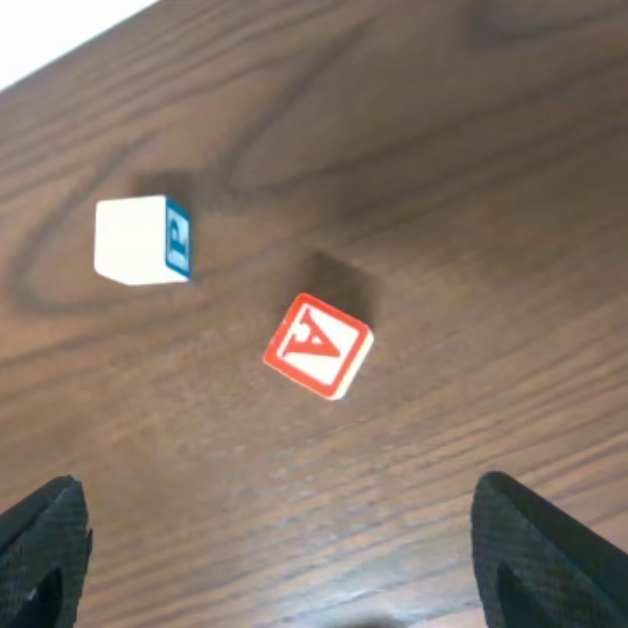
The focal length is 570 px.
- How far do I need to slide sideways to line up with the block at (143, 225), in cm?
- 5.3 centimeters to the left
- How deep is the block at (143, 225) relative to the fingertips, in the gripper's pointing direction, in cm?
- 14.9 centimeters
